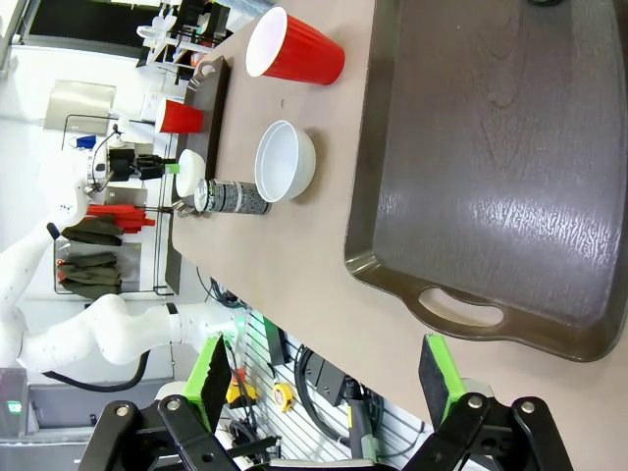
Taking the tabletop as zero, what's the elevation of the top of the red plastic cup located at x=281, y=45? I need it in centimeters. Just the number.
10.8

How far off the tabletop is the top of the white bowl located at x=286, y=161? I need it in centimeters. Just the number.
5.0

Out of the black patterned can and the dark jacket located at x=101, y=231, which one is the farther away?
dark jacket

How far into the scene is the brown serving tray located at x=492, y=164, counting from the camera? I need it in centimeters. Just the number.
27.8

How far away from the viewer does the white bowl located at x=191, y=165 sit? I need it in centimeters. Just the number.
76.6

